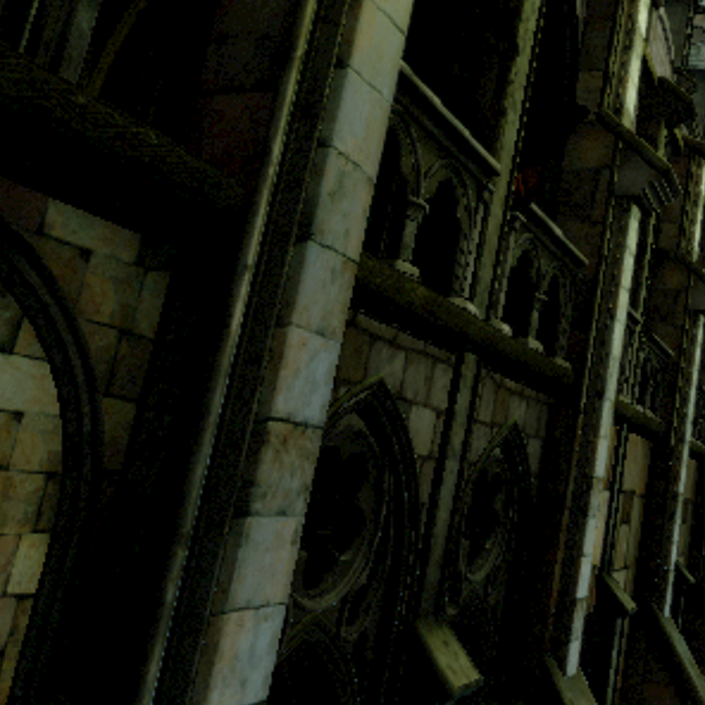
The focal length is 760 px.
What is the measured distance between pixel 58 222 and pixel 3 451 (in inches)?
37.3

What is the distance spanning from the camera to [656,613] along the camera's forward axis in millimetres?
13371

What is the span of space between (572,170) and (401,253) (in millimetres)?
4727

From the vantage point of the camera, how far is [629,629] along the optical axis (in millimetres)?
13553

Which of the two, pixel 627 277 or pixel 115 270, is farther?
pixel 627 277

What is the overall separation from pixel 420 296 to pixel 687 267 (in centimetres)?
1040

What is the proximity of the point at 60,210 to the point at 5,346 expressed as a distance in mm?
594

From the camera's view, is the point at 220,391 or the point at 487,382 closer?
the point at 220,391

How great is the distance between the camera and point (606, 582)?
1128 cm

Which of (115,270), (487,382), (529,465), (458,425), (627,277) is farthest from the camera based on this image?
(627,277)

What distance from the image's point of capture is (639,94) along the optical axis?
12042 mm

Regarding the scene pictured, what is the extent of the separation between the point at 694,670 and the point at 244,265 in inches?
509

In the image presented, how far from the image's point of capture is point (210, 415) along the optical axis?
3.54 metres

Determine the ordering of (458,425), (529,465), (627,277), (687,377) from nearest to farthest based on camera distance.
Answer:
(458,425)
(529,465)
(627,277)
(687,377)

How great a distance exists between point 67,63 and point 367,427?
10.9ft

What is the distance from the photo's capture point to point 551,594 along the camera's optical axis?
837cm

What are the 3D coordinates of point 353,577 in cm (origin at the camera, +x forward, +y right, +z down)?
(569, 2, 159)

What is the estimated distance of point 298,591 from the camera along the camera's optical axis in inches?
205

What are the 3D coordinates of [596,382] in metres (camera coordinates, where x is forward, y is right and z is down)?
(8.76, 2.80, 0.30)

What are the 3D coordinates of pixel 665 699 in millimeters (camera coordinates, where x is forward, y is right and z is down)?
(13197, 5190, 5635)

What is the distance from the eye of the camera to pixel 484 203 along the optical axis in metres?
6.42

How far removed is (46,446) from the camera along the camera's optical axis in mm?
3292
